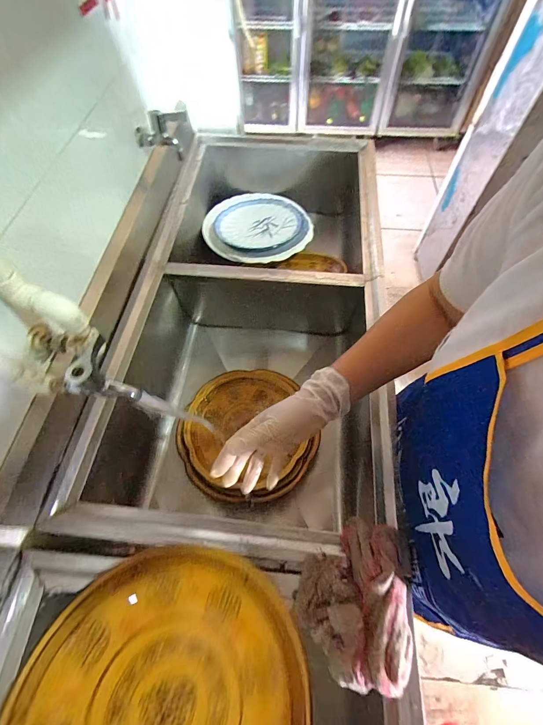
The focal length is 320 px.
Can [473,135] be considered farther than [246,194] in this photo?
Yes

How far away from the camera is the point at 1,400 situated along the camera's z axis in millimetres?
370

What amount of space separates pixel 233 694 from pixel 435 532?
0.730ft

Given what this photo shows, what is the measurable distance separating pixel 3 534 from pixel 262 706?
358mm

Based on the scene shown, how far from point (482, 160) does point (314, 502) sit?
158.1cm

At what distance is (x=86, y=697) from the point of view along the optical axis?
262 millimetres

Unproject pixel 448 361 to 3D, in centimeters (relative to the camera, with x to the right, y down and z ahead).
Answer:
(15.4, -0.1, 28.0)

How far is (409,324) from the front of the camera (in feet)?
1.387

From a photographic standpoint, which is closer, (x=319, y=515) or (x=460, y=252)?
(x=460, y=252)

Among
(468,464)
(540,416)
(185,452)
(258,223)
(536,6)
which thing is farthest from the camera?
(536,6)

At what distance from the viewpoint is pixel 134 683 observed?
27.1 centimetres

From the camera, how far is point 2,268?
0.350 metres

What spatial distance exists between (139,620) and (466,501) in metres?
0.310

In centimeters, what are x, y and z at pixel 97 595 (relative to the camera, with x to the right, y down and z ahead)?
(-16.3, 21.8, 30.2)

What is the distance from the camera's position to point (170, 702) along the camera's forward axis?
0.265m

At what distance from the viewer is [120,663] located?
0.920ft

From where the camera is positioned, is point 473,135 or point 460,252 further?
point 473,135

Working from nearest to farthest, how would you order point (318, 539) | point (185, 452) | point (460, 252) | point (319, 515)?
point (460, 252)
point (318, 539)
point (185, 452)
point (319, 515)

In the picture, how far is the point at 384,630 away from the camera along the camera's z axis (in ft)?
1.120

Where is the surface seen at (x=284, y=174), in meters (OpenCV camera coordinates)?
(0.039, -0.584, 1.000)

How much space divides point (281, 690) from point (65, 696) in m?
0.175

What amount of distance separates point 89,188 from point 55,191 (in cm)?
10.0

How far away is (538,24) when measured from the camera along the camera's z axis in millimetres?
1119
